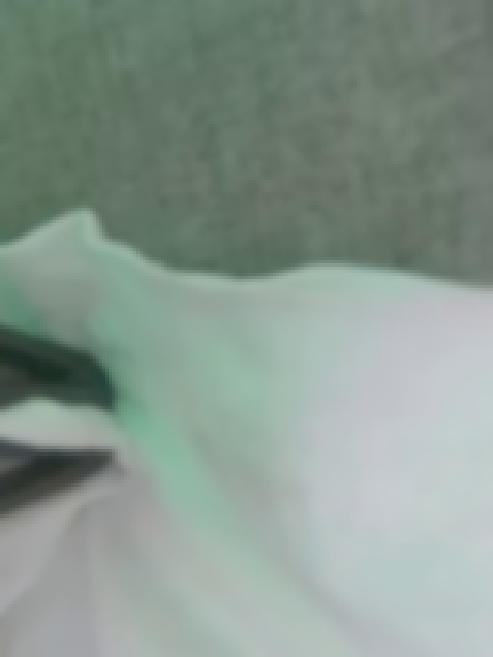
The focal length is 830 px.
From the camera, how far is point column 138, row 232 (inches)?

around 3.1 inches

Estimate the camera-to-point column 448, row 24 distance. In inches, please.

around 2.7 inches

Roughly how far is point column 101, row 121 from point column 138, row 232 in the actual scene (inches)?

around 0.4 inches

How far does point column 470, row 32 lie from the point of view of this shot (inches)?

around 2.7 inches

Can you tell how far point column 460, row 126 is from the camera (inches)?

around 2.7 inches

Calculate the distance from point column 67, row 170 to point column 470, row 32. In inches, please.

around 1.5 inches

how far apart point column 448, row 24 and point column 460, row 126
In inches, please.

around 0.3 inches

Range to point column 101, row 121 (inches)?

around 3.0 inches

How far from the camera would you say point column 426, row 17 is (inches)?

around 2.7 inches

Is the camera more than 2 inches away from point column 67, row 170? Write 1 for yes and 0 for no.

1

